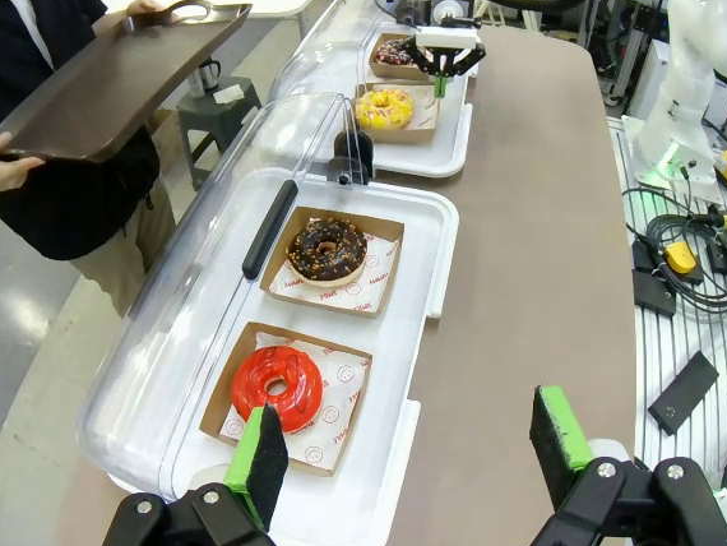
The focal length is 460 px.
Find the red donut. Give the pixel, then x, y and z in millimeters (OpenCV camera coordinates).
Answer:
(278, 389), at (-86, 118, 451)

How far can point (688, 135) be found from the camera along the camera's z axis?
2.457 feet

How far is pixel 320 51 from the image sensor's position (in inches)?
32.22

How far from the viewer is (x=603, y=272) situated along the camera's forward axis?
549mm

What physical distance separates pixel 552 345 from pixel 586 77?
0.624 meters

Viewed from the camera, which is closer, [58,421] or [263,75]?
[58,421]

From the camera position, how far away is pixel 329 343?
467 millimetres

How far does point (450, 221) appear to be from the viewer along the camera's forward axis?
567 millimetres

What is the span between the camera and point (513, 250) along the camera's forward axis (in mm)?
571

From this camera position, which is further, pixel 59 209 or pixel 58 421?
pixel 58 421

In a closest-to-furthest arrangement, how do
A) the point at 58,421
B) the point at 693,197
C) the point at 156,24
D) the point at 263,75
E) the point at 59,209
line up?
the point at 156,24
the point at 59,209
the point at 693,197
the point at 58,421
the point at 263,75

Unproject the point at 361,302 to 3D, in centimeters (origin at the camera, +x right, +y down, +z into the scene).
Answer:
(-0.2, 3.4, 52.6)

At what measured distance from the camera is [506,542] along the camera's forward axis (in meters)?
0.378

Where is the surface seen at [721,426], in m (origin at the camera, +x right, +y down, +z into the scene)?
(0.567, 0.245, 0.544)

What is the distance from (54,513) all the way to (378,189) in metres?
1.472

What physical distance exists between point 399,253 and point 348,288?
7.4cm

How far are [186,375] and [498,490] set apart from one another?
0.349 metres

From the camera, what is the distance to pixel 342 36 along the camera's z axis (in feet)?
2.877
